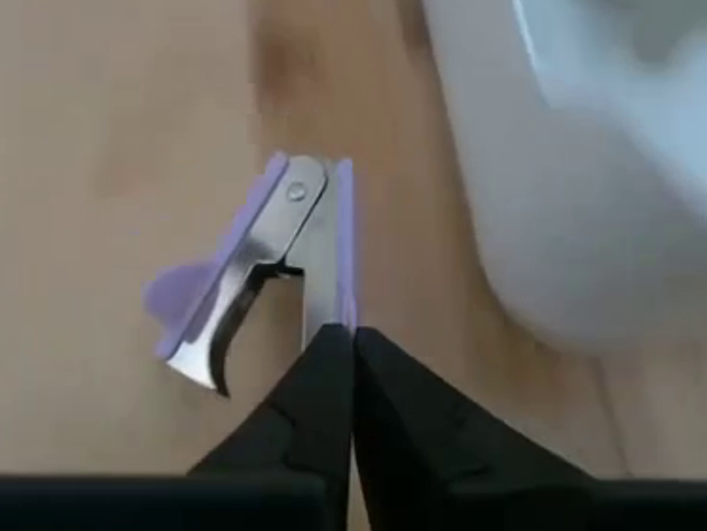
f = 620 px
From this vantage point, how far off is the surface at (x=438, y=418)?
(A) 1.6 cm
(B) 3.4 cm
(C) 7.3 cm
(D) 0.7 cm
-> (C) 7.3 cm
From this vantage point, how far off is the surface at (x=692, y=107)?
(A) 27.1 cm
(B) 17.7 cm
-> (B) 17.7 cm
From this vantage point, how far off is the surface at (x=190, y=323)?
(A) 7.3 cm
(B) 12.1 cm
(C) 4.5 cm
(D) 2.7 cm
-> (B) 12.1 cm
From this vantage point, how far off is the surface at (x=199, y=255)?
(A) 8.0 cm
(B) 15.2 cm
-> (B) 15.2 cm
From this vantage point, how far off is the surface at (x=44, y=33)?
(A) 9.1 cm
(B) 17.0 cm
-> (B) 17.0 cm
